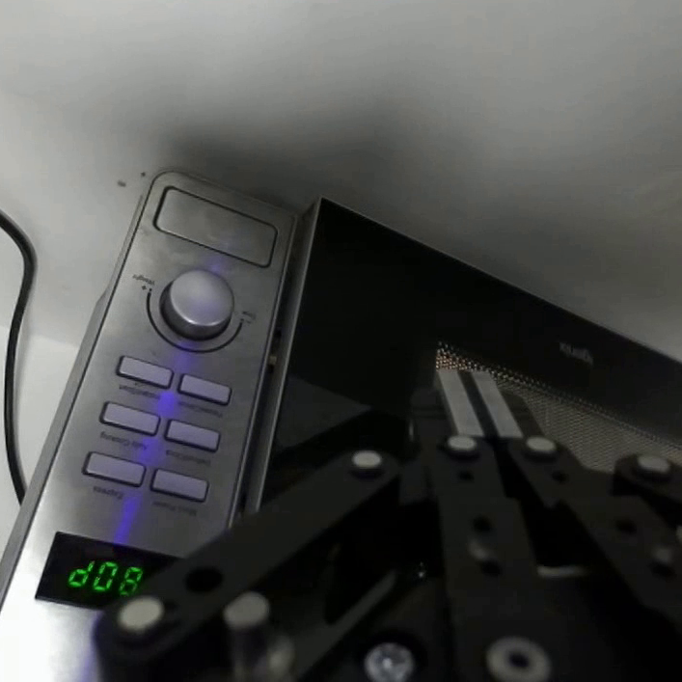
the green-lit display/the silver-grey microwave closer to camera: The green-lit display
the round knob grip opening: 32 millimetres
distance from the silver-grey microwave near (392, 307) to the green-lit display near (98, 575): 182 millimetres
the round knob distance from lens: 301 millimetres
